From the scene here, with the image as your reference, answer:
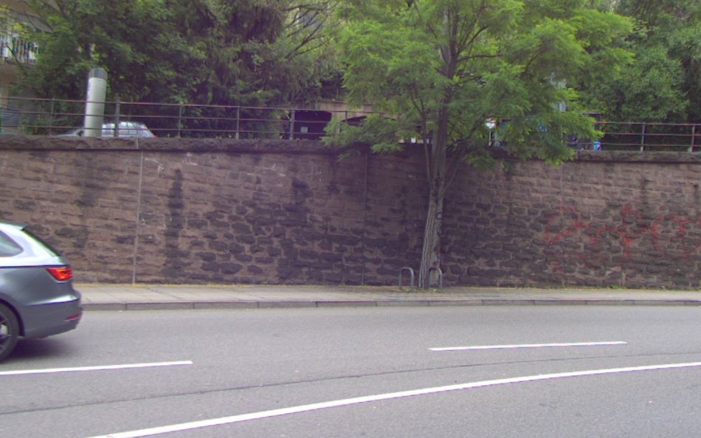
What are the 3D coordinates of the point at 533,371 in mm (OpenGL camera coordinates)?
(1851, -1513, -6949)

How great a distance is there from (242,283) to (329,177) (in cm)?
390

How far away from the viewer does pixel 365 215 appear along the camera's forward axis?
56.3 ft

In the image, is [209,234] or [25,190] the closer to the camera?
[25,190]

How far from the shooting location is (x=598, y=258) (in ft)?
62.3

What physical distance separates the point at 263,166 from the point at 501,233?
6814mm

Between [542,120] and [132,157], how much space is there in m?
9.68

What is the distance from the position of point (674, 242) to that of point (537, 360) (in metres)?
13.8

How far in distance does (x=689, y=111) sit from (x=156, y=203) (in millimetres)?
23271

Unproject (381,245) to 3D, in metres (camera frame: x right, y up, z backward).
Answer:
(0.78, -0.67, -17.20)

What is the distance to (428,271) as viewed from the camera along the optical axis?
56.5 feet

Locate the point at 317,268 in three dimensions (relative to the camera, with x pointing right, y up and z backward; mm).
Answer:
(-848, -1189, -16381)

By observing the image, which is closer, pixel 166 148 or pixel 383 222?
pixel 166 148

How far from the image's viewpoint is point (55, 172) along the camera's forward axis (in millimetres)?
13815

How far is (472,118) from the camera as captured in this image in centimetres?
1447

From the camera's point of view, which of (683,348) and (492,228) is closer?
(683,348)

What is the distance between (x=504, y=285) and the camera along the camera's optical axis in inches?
644

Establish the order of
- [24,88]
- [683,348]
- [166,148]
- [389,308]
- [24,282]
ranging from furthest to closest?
[24,88]
[166,148]
[389,308]
[683,348]
[24,282]

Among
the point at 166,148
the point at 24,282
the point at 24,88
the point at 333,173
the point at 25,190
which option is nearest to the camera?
the point at 24,282

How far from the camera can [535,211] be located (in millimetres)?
18804

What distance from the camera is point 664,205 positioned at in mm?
19678

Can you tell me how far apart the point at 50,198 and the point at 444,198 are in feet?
33.0

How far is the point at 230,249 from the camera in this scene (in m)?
15.5
